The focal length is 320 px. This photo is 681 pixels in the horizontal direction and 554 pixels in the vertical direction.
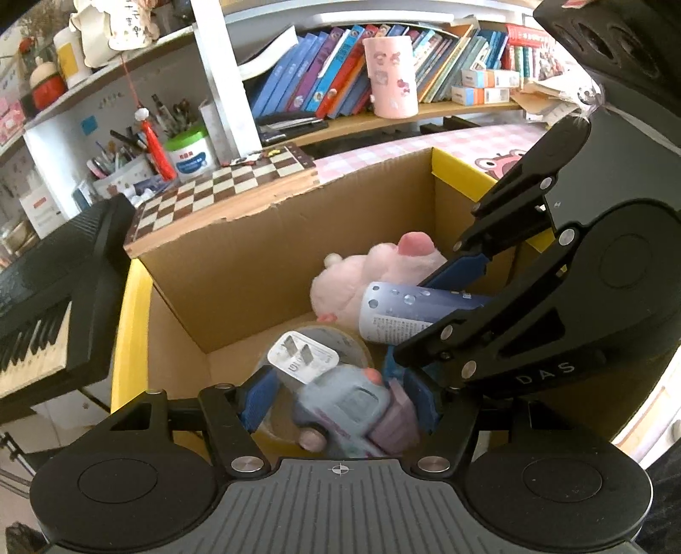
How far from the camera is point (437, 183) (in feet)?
0.724

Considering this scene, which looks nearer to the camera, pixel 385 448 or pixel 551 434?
pixel 551 434

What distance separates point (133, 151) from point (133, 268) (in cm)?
54.6

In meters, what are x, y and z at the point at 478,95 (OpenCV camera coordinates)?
(0.292, -0.425, 0.542)

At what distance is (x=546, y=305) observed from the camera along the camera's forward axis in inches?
3.17

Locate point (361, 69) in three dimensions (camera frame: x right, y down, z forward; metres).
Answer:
(0.037, -0.419, 0.488)

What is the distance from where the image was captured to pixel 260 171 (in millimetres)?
405

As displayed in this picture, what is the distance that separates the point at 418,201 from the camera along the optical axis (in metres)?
0.228

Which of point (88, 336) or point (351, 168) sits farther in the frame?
point (351, 168)

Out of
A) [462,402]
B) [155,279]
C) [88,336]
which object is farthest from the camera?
[88,336]

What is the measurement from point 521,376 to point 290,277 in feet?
0.580

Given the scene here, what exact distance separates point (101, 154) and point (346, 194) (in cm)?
69.1

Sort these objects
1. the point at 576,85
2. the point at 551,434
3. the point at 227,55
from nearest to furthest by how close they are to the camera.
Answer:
1. the point at 551,434
2. the point at 227,55
3. the point at 576,85

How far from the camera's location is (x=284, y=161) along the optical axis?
420mm

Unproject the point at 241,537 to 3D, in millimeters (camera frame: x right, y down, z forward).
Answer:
(-17, 40, 39)

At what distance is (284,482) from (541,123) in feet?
2.643

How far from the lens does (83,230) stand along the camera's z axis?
40.5 centimetres

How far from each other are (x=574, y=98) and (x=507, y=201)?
60.3 centimetres

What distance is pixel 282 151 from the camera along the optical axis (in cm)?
45.3

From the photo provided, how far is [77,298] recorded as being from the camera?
0.321 m

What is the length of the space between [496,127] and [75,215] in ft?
2.960

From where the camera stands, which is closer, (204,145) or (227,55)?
(227,55)

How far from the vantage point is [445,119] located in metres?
0.783
